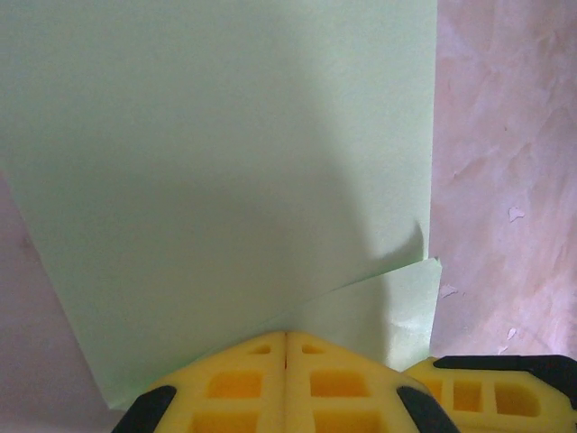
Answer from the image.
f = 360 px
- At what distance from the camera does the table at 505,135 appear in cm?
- 13.6 cm
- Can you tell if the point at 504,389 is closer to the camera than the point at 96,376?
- No
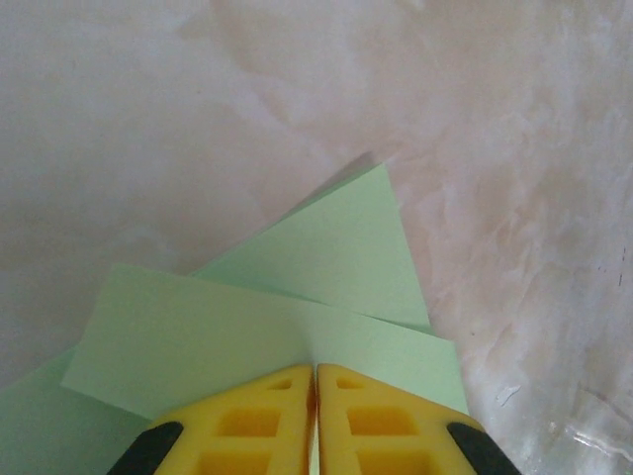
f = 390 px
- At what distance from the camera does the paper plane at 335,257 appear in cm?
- 9.4 cm
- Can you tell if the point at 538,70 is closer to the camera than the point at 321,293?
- No
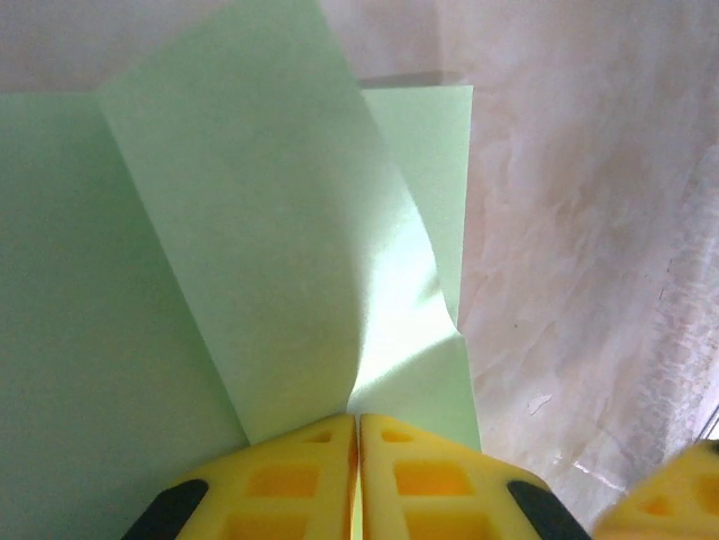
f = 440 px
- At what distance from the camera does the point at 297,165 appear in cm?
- 7.0 cm
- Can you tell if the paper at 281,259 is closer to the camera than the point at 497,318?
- Yes
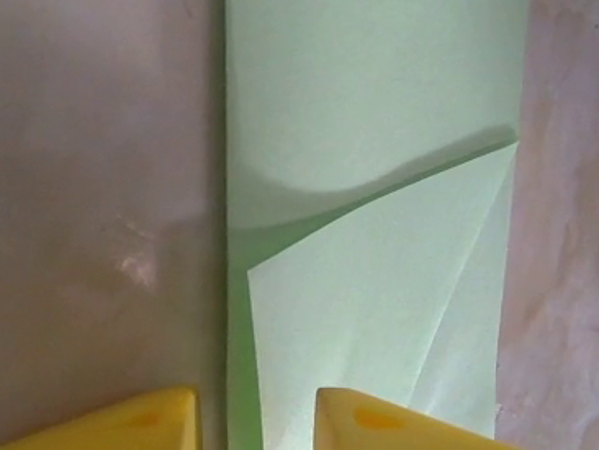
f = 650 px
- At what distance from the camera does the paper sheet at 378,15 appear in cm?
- 11.4 cm
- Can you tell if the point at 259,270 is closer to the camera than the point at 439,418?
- Yes
